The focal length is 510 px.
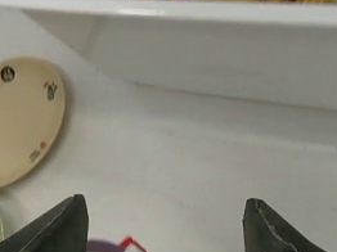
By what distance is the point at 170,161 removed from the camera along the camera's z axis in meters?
0.45

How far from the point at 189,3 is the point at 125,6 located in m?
0.04

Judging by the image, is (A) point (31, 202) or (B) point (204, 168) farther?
(A) point (31, 202)

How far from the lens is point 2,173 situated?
20.09 inches

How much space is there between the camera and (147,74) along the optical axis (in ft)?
1.42

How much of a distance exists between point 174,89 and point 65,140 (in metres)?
0.12

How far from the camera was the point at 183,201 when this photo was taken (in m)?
0.42

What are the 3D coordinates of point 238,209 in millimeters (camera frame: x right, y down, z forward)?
(56, 67, 401)

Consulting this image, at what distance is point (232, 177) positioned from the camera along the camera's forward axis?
41.5 cm

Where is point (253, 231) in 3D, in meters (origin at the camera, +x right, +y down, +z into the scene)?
(0.023, 0.028, 0.133)

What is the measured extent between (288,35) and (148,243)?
0.718ft

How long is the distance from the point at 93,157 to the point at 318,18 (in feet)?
0.93

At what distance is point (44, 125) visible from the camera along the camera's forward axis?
518 mm

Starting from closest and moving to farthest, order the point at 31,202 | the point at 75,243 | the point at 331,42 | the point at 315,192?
1. the point at 75,243
2. the point at 331,42
3. the point at 315,192
4. the point at 31,202

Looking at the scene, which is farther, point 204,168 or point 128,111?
point 128,111

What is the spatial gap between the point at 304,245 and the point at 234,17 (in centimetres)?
18.8

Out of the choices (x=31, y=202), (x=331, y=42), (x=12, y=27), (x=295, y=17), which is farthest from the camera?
(x=12, y=27)

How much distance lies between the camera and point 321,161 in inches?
15.42

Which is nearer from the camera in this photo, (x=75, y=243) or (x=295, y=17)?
(x=75, y=243)

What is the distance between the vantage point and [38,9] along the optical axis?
343 mm

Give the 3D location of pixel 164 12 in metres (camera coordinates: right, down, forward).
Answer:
(-0.002, -0.065, 0.294)

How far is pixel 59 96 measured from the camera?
517 millimetres
